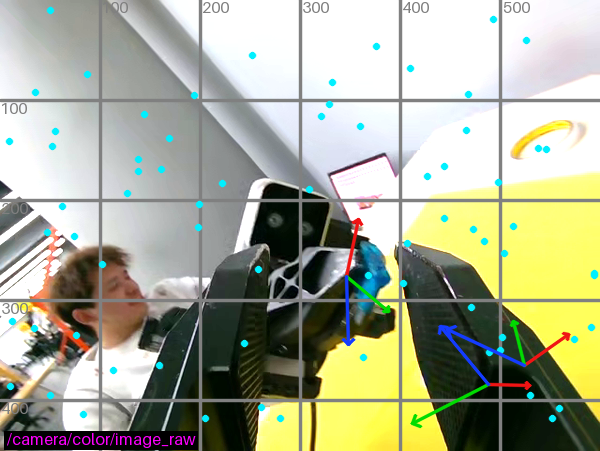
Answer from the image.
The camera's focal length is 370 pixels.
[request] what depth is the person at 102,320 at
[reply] Roughly 852 mm from the viewpoint.
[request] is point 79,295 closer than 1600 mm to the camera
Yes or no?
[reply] Yes.
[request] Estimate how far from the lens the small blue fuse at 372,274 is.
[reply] The depth is 99 mm.
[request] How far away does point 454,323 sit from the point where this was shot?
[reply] Depth: 67 mm.
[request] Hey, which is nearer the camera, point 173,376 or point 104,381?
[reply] Point 173,376 is closer.
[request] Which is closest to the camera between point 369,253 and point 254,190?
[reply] Closer: point 369,253
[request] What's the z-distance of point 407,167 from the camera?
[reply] It's about 803 mm away.
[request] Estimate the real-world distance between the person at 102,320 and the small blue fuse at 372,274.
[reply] ~923 mm
